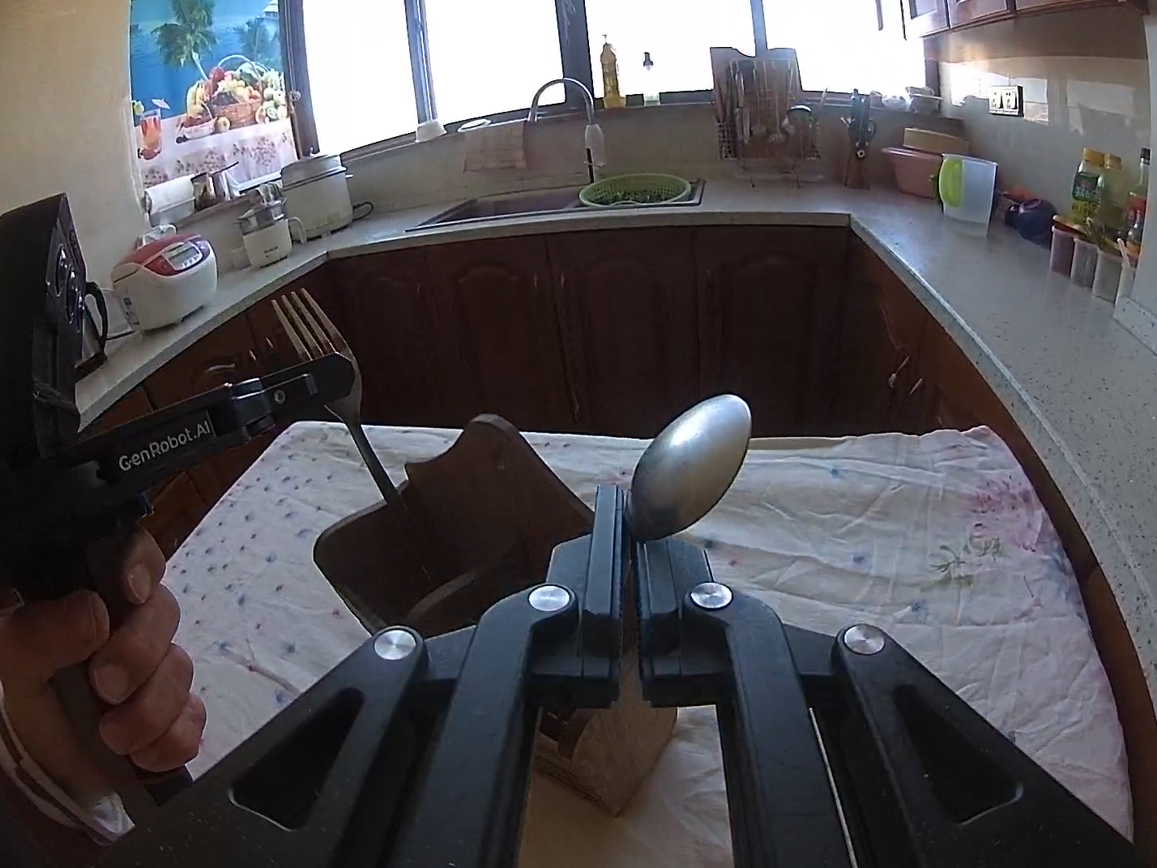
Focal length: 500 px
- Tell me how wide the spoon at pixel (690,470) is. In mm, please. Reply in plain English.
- The span of the spoon at pixel (690,470) from edge to edge is 21 millimeters.
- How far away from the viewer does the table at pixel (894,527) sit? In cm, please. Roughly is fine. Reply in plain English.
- In this image, the depth of the table at pixel (894,527) is roughly 32 centimeters.
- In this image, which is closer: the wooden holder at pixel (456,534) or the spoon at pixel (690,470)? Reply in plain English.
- When the wooden holder at pixel (456,534) and the spoon at pixel (690,470) are compared by distance to the camera, the closer is the spoon.
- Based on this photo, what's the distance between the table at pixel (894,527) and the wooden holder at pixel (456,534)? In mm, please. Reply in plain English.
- The table at pixel (894,527) and the wooden holder at pixel (456,534) sit about 301 millimeters from each other.
